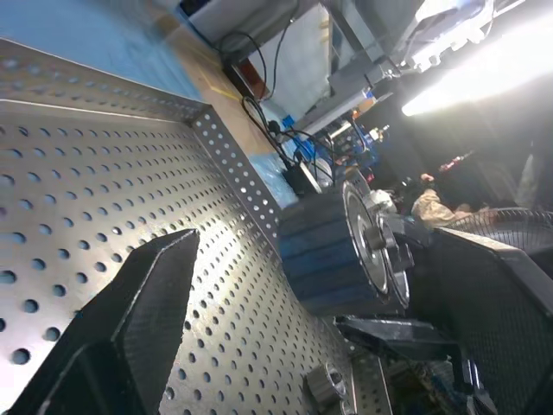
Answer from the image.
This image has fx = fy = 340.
Input: closer one? the spot at (219,52) / the spot at (260,285)
Output: The spot at (260,285).
Input: closer one? the spot at (120,210) / the spot at (205,207)
Output: The spot at (120,210).
Input: closer one? the spot at (107,307) / the spot at (83,12)
Output: The spot at (107,307).
Input: How far is the spot at (539,359) from where the picture was taken? (in inches)
Output: 2.4 inches.
Input: I need the actual distance from the spot at (260,285) to the spot at (83,12), not the on-screen one. (in inches)
Output: 12.8 inches.
